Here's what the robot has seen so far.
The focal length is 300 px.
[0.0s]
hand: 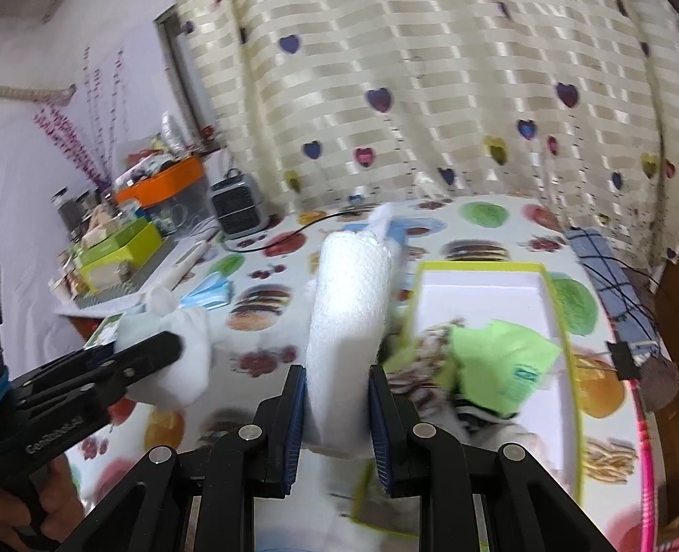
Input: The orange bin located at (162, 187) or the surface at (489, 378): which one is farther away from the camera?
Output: orange bin located at (162, 187)
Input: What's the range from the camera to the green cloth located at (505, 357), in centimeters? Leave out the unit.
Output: 19.0
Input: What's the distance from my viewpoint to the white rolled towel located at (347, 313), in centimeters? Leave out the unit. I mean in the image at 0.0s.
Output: 11.5
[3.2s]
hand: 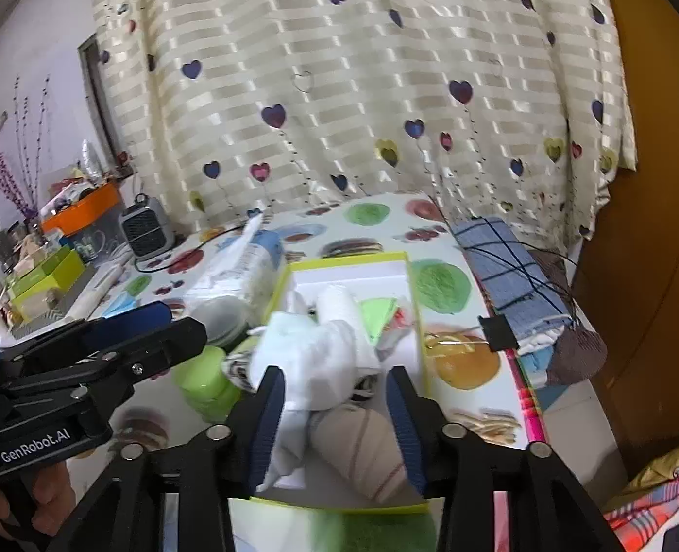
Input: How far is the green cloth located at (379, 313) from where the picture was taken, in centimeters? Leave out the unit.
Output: 25.7
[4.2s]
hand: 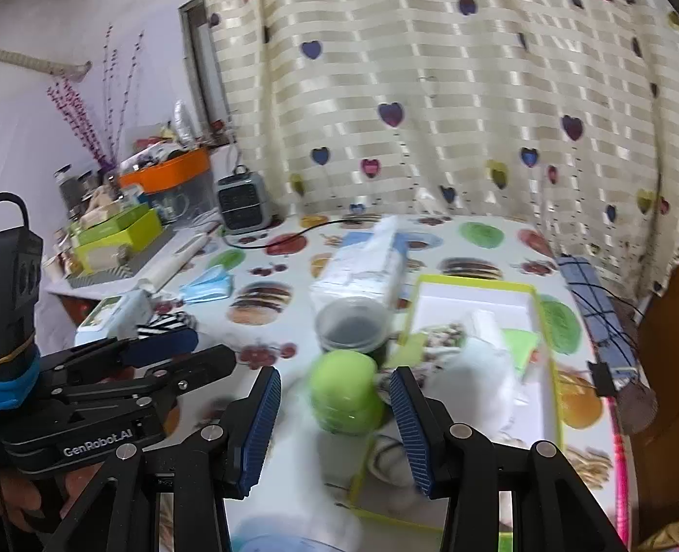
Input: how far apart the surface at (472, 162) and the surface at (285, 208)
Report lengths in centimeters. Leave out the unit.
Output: 49.2
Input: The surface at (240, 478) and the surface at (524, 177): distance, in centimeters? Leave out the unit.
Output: 73.3
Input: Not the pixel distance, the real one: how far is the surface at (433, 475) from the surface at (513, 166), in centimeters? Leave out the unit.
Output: 70.2
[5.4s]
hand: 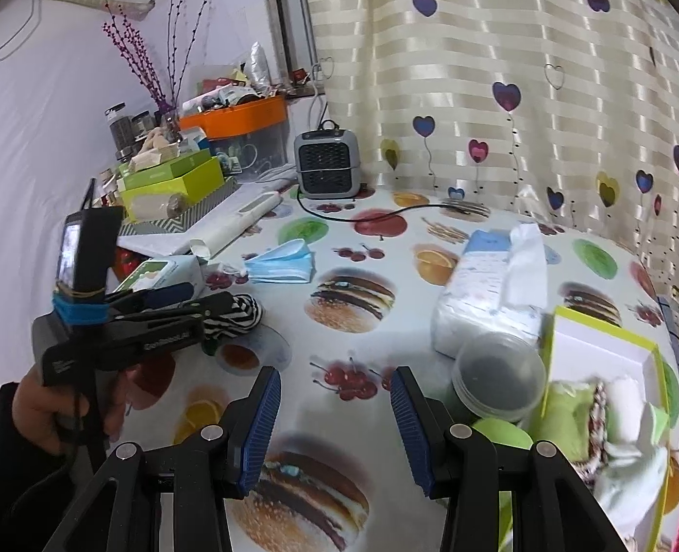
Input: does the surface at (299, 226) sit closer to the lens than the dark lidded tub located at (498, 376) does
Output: No.
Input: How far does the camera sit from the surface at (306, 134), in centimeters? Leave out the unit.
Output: 49.7
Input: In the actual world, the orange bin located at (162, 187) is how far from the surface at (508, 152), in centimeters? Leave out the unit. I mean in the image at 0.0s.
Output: 87.2
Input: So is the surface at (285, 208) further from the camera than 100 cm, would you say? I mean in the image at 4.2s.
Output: No.
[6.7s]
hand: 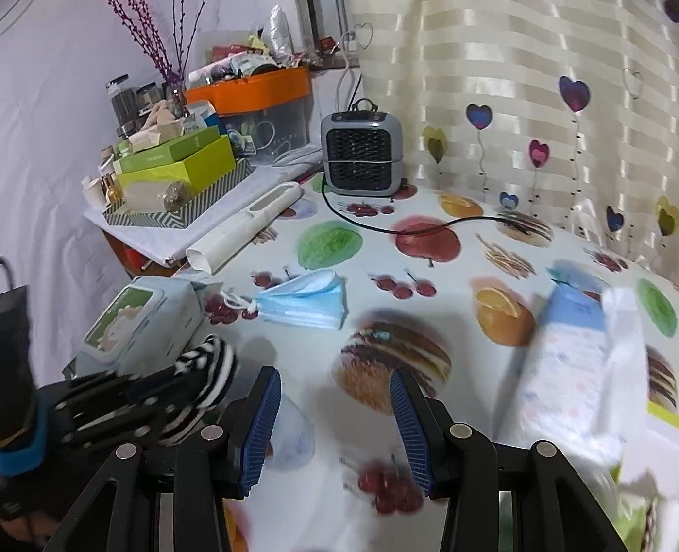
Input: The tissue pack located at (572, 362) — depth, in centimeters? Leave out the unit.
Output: 14.5
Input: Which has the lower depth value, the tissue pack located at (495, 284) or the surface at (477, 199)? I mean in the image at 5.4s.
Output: tissue pack located at (495, 284)
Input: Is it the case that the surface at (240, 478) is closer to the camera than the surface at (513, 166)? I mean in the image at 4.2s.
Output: Yes.
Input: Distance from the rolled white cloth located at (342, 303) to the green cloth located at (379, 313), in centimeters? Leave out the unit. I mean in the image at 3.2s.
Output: 3.3
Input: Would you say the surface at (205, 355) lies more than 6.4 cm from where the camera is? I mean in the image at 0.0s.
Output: Yes.
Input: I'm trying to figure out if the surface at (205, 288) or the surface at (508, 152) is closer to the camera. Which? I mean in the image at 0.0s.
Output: surface at (205, 288)
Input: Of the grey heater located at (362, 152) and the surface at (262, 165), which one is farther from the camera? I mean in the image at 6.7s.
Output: surface at (262, 165)
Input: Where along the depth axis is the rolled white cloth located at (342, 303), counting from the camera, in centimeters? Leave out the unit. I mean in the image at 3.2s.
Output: 25.8
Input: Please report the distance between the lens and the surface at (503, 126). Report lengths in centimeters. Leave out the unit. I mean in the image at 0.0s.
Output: 51.8
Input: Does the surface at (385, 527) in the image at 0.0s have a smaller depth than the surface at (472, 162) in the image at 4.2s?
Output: Yes.
